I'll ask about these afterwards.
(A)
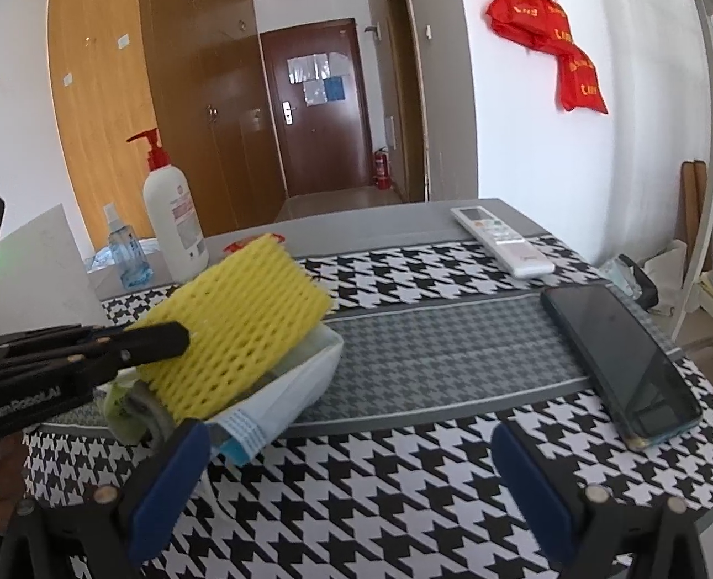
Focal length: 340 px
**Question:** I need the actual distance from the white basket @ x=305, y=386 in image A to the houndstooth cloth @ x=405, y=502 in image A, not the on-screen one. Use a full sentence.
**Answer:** The white basket @ x=305, y=386 in image A and the houndstooth cloth @ x=405, y=502 in image A are 7.5 cm apart.

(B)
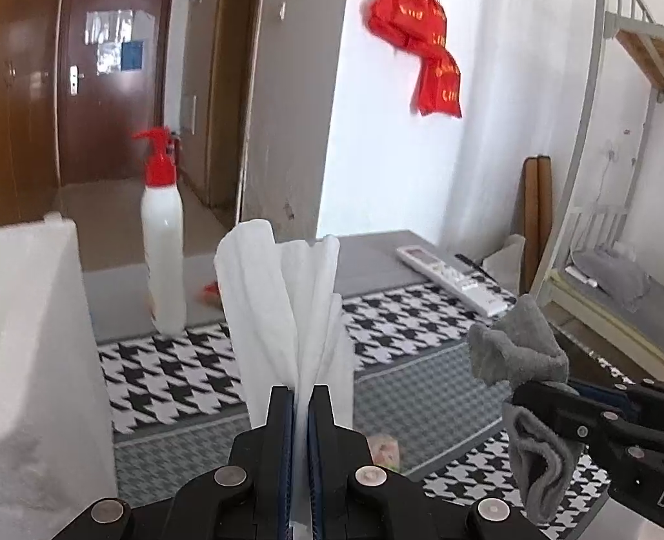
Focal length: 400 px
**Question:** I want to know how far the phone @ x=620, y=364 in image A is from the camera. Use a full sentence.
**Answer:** The camera sees the phone @ x=620, y=364 in image A at a depth of 17.3 cm.

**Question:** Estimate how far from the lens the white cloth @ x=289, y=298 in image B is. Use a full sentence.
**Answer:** The white cloth @ x=289, y=298 in image B is at a depth of 14.0 cm.

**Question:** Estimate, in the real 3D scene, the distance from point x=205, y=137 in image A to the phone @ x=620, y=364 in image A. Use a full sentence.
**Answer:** The 3D distance between point x=205, y=137 in image A and the phone @ x=620, y=364 in image A comes to 200.3 cm.

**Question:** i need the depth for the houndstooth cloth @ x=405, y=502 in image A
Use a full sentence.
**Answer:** From the lens, the houndstooth cloth @ x=405, y=502 in image A is about 13.7 cm away.

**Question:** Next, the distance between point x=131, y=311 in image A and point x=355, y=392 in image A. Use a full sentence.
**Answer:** The vector from point x=131, y=311 in image A to point x=355, y=392 in image A has a length of 31.6 cm.

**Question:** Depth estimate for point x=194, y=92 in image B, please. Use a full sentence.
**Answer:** Point x=194, y=92 in image B lies at roughly 288.4 cm from the camera.

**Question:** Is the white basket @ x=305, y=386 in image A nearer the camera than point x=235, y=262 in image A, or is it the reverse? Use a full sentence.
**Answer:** Of the white basket @ x=305, y=386 in image A and point x=235, y=262 in image A, the lower depth value goes to the white basket @ x=305, y=386 in image A.

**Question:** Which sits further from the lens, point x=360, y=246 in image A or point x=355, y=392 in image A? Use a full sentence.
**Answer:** Comparing point x=355, y=392 in image A with point x=360, y=246 in image A, the object at greater depth is point x=360, y=246 in image A.

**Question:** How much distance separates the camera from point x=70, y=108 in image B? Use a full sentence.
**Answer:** The z-distance from the camera to point x=70, y=108 in image B is 277.7 cm.

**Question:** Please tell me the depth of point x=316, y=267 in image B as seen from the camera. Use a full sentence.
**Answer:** Relative to the camera, point x=316, y=267 in image B sits at a depth of 15.1 cm.

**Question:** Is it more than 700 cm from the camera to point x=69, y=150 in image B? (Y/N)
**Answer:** N

